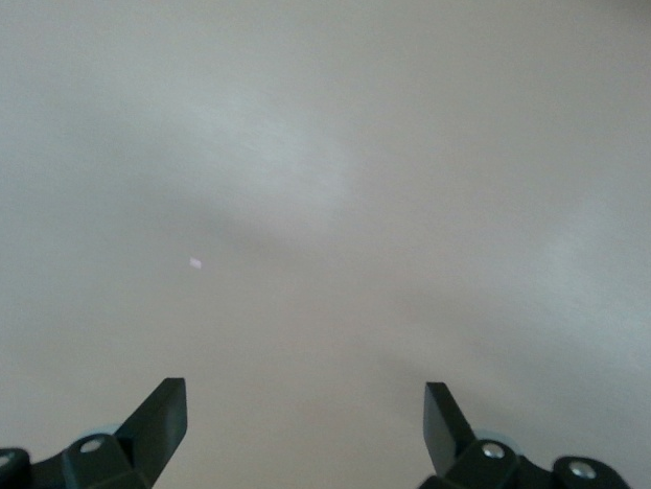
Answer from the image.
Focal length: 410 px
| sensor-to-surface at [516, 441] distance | 36 cm |
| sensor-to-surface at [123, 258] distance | 43 cm |
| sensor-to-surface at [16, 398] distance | 45 cm |
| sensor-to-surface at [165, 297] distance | 42 cm |
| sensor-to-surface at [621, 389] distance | 35 cm |
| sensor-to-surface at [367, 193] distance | 38 cm |
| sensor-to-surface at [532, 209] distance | 36 cm |
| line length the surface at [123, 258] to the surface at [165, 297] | 6 cm |
